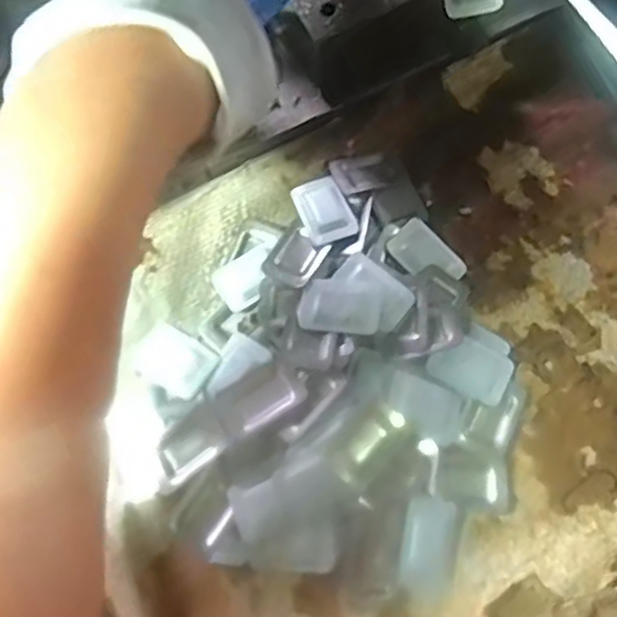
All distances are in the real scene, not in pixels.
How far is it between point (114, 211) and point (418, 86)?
0.771 ft

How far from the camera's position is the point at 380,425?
32.3 cm

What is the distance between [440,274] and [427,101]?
0.327 feet

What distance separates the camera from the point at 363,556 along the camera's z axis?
0.321 m

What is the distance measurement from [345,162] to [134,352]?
149 mm

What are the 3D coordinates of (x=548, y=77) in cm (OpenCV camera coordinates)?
(13.5, -13.0, 37.5)

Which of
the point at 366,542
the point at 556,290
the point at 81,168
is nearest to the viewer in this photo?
the point at 81,168

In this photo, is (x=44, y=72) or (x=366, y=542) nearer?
(x=44, y=72)

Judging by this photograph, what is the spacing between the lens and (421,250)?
1.179 feet

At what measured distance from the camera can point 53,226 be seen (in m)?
0.179

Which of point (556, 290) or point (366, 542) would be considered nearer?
point (366, 542)

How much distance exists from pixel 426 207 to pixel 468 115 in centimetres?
6.1

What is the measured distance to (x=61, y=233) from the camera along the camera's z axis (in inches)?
7.12

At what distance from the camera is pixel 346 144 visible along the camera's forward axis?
376 millimetres

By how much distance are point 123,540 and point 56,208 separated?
19.7 cm

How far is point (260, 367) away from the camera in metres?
0.336

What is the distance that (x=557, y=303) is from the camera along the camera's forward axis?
13.94 inches

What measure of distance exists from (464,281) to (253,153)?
13.2cm

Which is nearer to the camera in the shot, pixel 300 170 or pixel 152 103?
pixel 152 103

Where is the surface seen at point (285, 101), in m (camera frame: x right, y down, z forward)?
(-0.012, -0.113, 0.371)

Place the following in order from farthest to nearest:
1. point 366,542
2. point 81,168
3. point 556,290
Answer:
point 556,290
point 366,542
point 81,168

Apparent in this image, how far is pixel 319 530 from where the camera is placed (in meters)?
0.321

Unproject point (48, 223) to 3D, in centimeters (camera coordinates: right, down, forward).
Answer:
(-6.5, -2.2, 17.9)
